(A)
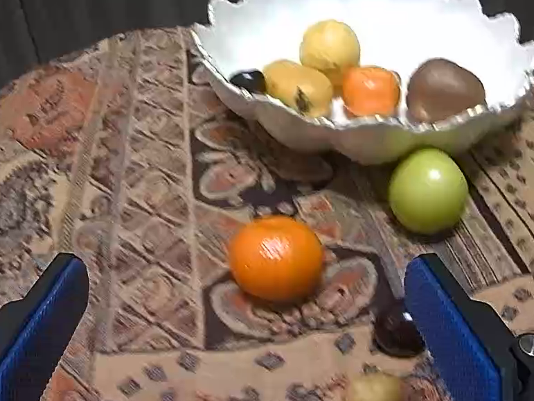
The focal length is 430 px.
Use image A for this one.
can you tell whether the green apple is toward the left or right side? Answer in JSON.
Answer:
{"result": "right"}
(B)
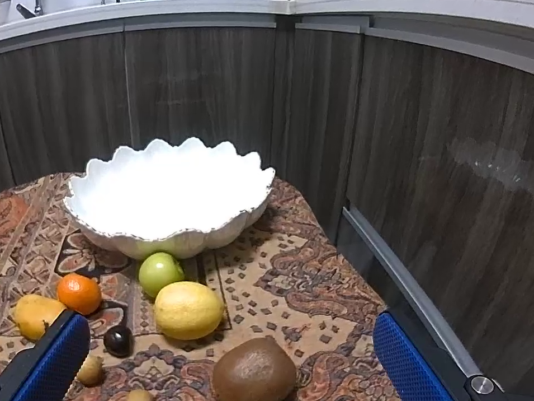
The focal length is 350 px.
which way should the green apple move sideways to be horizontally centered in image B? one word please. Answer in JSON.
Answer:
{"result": "right"}
